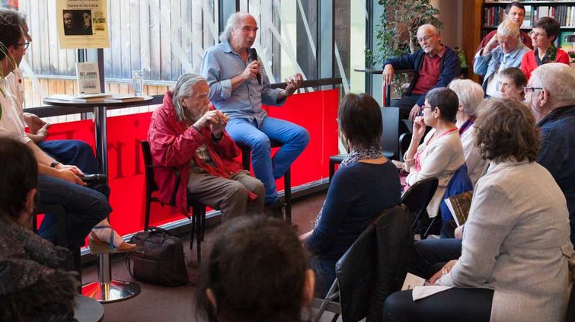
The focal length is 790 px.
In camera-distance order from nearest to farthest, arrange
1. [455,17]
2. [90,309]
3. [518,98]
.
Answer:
[90,309] → [518,98] → [455,17]

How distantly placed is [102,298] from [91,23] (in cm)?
176

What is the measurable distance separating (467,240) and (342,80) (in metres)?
5.67

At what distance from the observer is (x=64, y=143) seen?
4.59 metres

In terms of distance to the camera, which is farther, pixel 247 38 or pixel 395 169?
pixel 247 38

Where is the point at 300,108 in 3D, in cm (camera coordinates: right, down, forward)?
(12, -49, 738)

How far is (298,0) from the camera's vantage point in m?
7.77

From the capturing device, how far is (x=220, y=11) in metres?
6.66

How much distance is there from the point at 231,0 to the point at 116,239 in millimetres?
2792

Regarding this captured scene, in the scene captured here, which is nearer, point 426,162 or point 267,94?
point 426,162

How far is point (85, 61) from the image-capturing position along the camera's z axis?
5.42 meters

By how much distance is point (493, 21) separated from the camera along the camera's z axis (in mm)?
10440

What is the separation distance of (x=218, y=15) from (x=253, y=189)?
2.10m

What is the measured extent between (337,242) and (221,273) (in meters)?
1.88

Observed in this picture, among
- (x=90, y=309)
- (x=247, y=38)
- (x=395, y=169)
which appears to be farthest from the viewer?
(x=247, y=38)

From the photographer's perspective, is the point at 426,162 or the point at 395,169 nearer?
the point at 395,169

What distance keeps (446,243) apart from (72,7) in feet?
9.24

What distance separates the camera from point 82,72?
4.78m

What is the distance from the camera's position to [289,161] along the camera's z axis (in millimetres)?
6053

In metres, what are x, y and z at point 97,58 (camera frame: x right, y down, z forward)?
(-1.29, -0.70, 5.45)

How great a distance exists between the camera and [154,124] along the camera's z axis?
4957mm

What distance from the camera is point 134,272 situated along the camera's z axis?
4.98m

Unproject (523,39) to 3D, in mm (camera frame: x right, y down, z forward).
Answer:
(2691, -1389, 8904)
